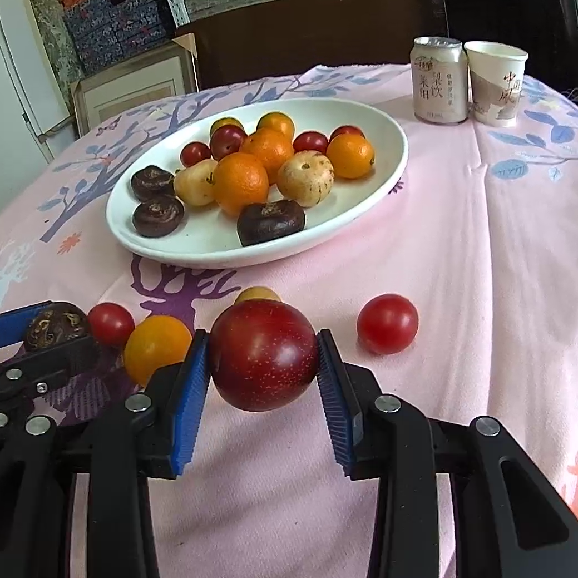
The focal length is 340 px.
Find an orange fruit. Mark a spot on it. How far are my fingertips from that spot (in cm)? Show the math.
Where the fingertips would meet: at (267, 347), depth: about 12.9 cm
Orange fruit: at (238, 178), depth: about 22.6 cm
Ahead = object depth - fingertip depth = 22.6 - 12.9 = 9.7 cm
Right of the fingertips: about -1.8 cm
Down from the fingertips: about -8.6 cm
Straight-line distance = sqrt(ahead^2 + right^2 + down^2) = sqrt(9.7^2 + (-1.8)^2 + (-8.6)^2) = 13.1 cm
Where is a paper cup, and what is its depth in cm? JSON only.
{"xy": [495, 65], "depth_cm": 23.9}
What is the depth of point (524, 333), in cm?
13.3
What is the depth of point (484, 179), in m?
0.230
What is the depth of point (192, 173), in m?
0.256
